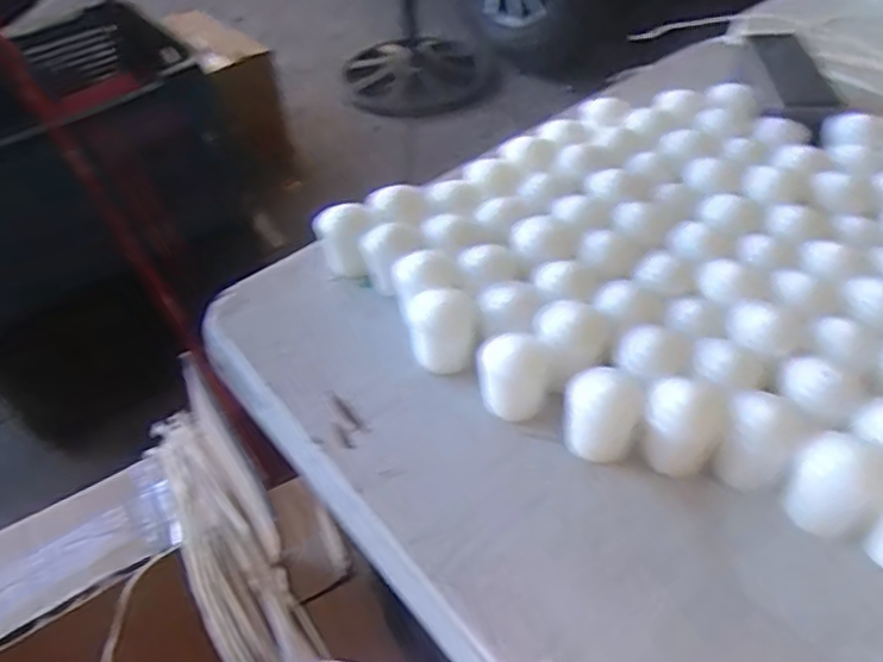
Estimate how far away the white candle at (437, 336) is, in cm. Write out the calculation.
Edge pixels: (441, 288), (441, 374)
Real size ≈ 5.2 cm
Apparent size = 374 − 288 = 86 px
Focal length ≈ 700 px
Depth = focal length × real size ÷ apparent size = 700 × 5.2 ÷ 86 = 42.3 cm
